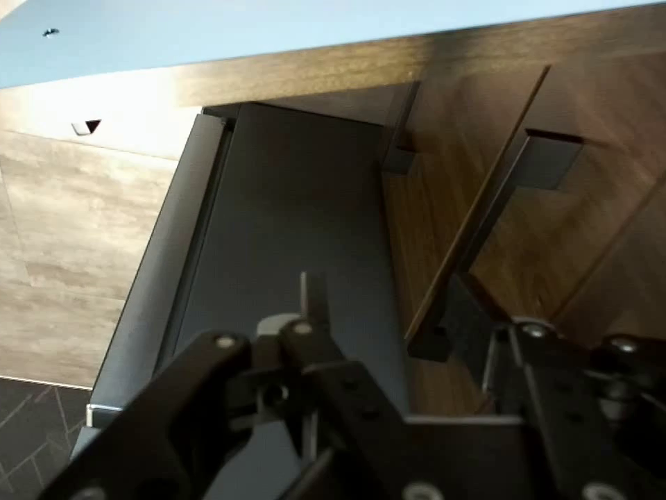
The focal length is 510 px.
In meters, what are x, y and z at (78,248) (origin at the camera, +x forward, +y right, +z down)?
(1.169, -0.607, -0.004)

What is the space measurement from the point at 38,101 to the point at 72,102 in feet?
0.048

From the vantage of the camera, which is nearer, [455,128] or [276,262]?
[455,128]

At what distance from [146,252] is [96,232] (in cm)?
63.9

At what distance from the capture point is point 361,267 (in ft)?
2.190

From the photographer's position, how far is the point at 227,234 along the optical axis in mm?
646

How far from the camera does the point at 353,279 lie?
2.124ft

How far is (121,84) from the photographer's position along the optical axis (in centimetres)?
20.2

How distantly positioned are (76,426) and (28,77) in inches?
73.63

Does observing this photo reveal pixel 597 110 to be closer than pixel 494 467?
No

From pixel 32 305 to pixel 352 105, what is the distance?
1014 mm

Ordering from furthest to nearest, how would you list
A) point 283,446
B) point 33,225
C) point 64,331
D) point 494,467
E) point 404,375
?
point 64,331 → point 33,225 → point 404,375 → point 283,446 → point 494,467

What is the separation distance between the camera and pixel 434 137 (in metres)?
0.581

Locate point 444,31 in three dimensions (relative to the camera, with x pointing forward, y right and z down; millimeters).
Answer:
(192, 41, -81)

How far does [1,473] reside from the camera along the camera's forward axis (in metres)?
2.022

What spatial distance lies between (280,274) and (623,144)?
414 millimetres

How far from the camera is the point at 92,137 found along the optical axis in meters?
0.974

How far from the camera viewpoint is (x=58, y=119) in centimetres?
21.2

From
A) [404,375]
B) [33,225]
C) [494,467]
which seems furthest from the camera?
[33,225]

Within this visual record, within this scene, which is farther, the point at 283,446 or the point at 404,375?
the point at 404,375

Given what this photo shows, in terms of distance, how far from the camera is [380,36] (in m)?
0.195

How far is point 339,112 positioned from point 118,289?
74.6 centimetres

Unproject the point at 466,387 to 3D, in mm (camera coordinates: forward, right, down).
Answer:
(412, 105, 109)
